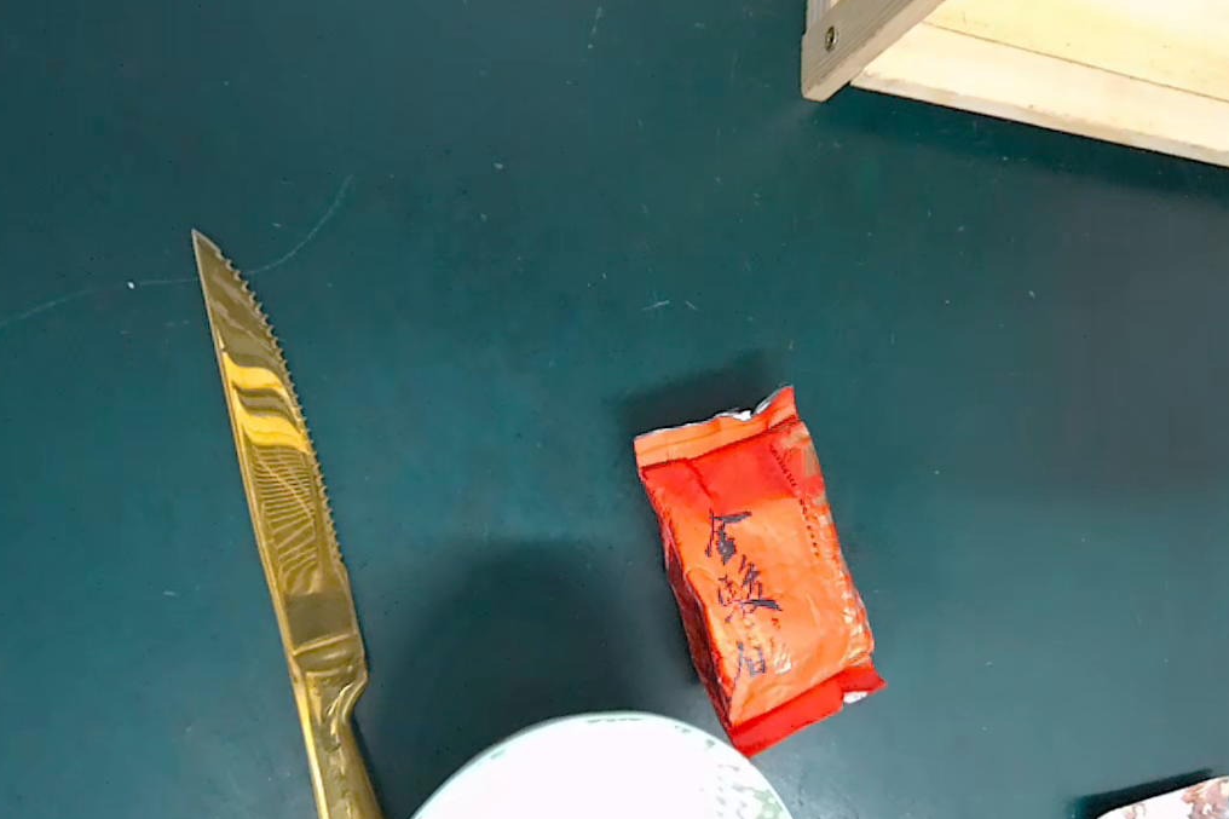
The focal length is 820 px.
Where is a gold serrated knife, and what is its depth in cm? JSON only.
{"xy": [296, 540], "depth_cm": 22.1}
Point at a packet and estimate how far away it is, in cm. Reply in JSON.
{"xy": [780, 636], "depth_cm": 24.4}
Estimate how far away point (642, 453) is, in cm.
24.1
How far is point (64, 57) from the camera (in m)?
0.202
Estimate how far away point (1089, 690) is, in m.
0.320
